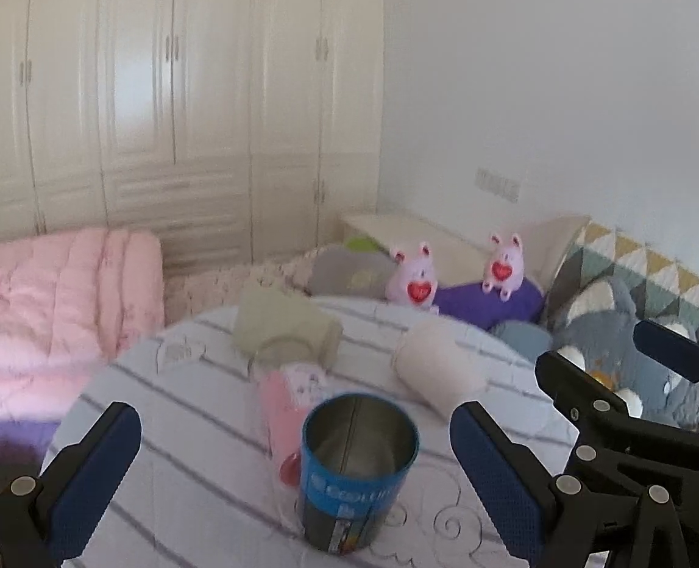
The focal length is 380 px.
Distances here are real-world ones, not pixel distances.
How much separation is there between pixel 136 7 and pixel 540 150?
75.76 inches

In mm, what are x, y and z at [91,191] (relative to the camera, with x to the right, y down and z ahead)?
(-1286, -489, 1535)

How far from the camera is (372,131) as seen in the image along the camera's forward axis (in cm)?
211.0

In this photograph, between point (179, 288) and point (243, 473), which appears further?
point (179, 288)

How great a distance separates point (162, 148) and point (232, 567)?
189.3cm

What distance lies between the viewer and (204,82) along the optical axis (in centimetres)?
159.7

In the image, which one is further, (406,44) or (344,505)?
(406,44)

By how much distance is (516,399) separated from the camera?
376 millimetres

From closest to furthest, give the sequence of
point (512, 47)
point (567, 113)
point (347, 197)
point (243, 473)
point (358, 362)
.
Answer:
point (243, 473) < point (358, 362) < point (567, 113) < point (512, 47) < point (347, 197)

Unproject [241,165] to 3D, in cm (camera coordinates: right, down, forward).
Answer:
(-55.7, -63.2, 185.8)

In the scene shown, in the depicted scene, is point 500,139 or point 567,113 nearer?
point 567,113

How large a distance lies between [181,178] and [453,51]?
148.3 cm

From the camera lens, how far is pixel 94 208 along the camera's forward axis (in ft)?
5.15

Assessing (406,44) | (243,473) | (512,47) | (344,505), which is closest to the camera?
(344,505)

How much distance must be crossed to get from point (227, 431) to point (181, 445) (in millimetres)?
45

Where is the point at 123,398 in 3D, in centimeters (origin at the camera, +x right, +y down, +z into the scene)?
(-22.5, 11.6, 31.6)

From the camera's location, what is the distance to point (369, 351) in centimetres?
44.2

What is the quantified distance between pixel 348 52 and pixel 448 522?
86.50 inches

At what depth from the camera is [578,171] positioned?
3.494 feet

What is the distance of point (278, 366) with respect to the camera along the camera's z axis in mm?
316

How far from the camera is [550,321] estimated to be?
90.3 cm

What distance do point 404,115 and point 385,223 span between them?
0.65 m

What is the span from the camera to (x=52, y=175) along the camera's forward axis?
55.03 inches
